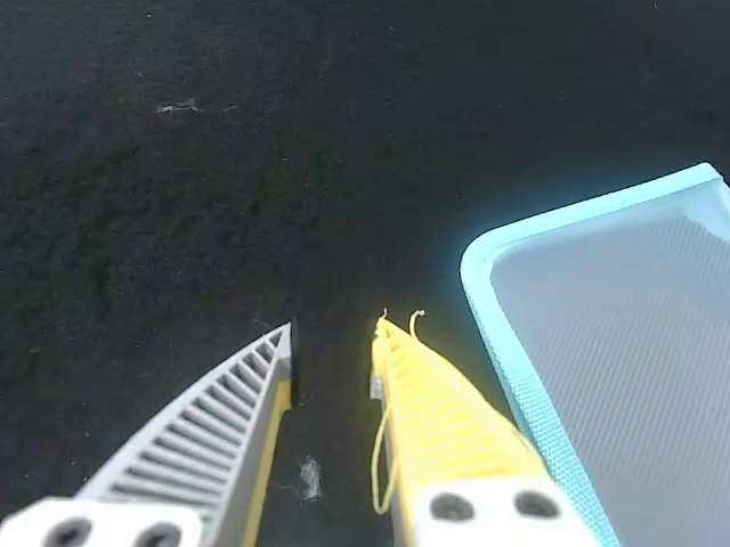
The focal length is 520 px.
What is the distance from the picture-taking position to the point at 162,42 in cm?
30.4

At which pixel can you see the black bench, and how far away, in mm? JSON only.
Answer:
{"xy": [171, 170], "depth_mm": 254}

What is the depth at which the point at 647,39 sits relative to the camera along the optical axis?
323 mm

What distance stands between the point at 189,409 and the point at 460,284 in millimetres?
151

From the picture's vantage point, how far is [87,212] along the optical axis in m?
0.240

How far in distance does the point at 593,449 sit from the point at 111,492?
158 mm

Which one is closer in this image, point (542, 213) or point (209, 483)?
point (209, 483)

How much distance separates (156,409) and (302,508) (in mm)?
65

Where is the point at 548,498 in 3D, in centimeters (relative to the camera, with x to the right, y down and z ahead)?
(2.9, 3.4, 7.6)

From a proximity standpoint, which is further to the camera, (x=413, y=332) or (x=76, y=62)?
(x=76, y=62)

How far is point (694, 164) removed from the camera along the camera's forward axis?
26.9 cm

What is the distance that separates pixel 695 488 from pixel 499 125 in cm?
18.7

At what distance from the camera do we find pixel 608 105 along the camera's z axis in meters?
0.290

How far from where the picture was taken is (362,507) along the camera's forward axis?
0.586 feet

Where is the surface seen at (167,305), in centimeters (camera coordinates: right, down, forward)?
(-7.7, 1.6, 21.6)

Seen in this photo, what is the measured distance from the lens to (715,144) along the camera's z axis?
0.912 ft

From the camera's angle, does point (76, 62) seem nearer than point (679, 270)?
No

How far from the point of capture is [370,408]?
0.197 metres

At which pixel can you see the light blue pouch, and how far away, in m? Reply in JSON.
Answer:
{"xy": [616, 318], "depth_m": 0.203}
